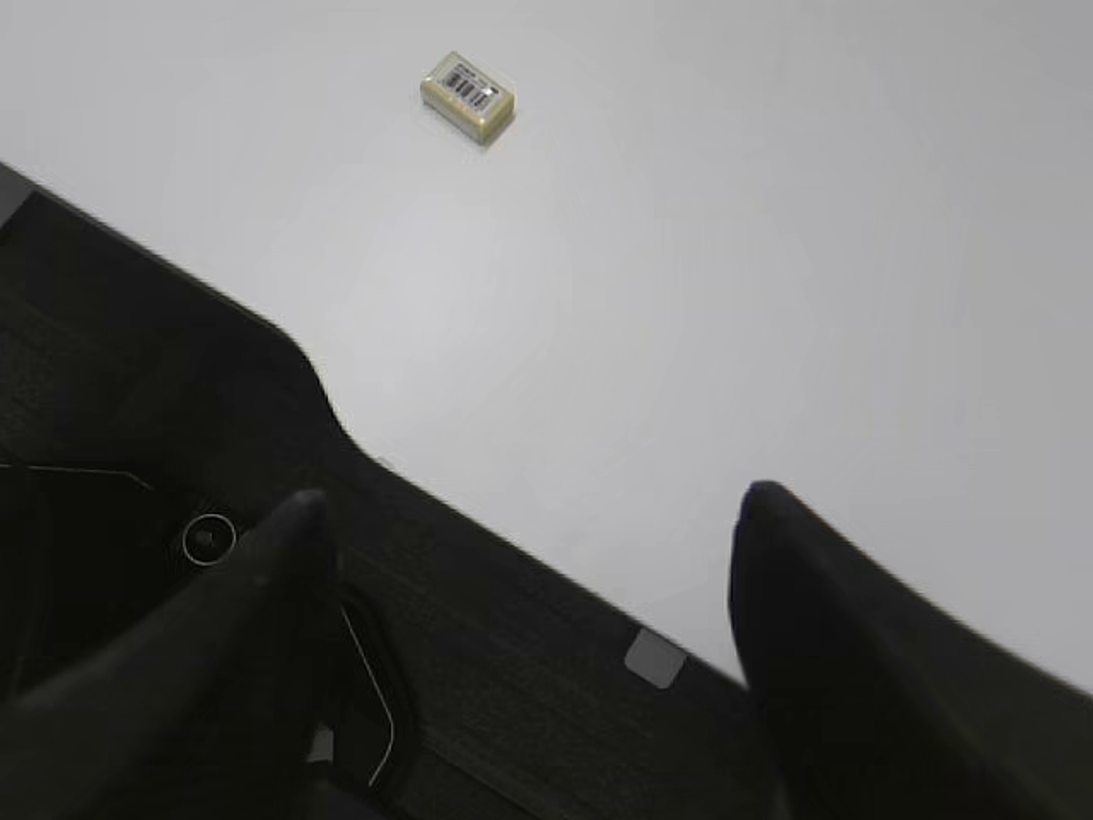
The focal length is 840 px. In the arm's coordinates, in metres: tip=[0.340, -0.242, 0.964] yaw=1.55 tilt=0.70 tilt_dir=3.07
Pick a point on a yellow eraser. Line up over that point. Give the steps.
Yellow eraser: at (456, 89)
Where the gripper would land: (498, 609)
Error right in the picture ~ -0.022 m
Error up in the picture ~ 0.189 m
Picture right, in the arm's axes = (cos(yaw), sin(yaw)) = (cos(1.55), sin(1.55)) = (0.021, 1.000)
Picture up, in the arm's axes = (-sin(yaw), cos(yaw)) = (-1.000, 0.021)
Move = error right * picture right + error up * picture up = -0.022 * (0.021, 1.000) + 0.189 * (-1.000, 0.021) = (-0.189, -0.018) m
Target = tip + move = (0.340, -0.242) + (-0.189, -0.018) = (0.151, -0.260) m
Length of the move = sqrt((-0.189)**2 + (-0.018)**2) = 0.190 m
Lined up before the move (within 0.02 m)? 0.190 >= 0.02, so no
